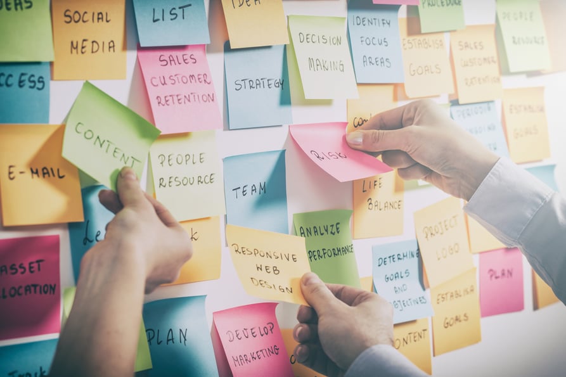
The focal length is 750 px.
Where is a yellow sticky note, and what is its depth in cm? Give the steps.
Pixel: (443, 240)
Opposite edges: (440, 201), (446, 281)
Apparent span = √((446 − 440)² + (281 − 201)²) = 80 px
True span ≈ 8.1 cm
Distance = focal length × true span / apparent span = 750 × 8.1 / 80 = 75.9 cm
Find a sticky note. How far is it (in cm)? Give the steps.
Pixel: (105, 137)
Opposite edges: (75, 100), (141, 175)
Apparent span = √((141 − 75)² + (175 − 100)²) = 100 px
True span ≈ 7.8 cm
Distance = focal length × true span / apparent span = 750 × 7.8 / 100 = 58.5 cm
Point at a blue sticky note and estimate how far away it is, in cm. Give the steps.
Pixel: (87, 226)
Opposite edges: (75, 281), (100, 184)
Apparent span = √((100 − 75)² + (281 − 184)²) = 100 px
True span ≈ 8.0 cm
Distance = focal length × true span / apparent span = 750 × 8.0 / 100 = 60.0 cm
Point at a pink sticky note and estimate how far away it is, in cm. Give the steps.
Pixel: (336, 151)
Opposite edges: (290, 125), (389, 171)
Apparent span = √((389 − 290)² + (171 − 125)²) = 109 px
True span ≈ 9.9 cm
Distance = focal length × true span / apparent span = 750 × 9.9 / 109 = 68.1 cm
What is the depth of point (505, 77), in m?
0.798
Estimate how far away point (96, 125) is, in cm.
58.7
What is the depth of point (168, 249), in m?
0.580
